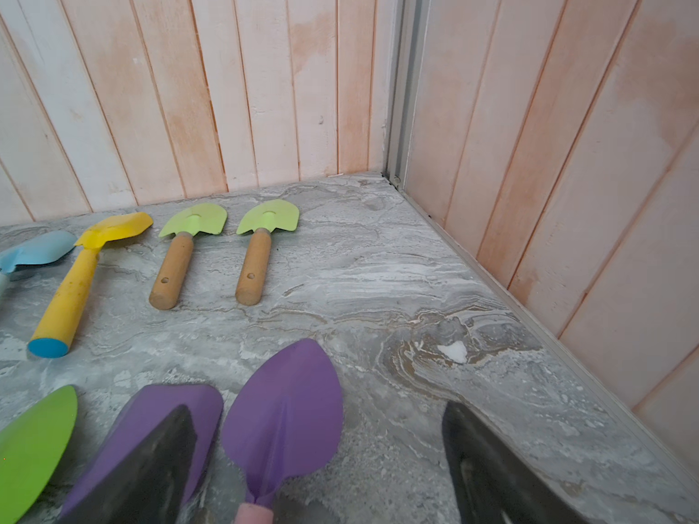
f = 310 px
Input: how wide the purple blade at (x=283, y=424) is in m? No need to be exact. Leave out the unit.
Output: 0.08
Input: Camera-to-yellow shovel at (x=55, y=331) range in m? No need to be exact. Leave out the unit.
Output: 0.24
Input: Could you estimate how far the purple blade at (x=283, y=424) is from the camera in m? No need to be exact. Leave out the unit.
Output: 0.17
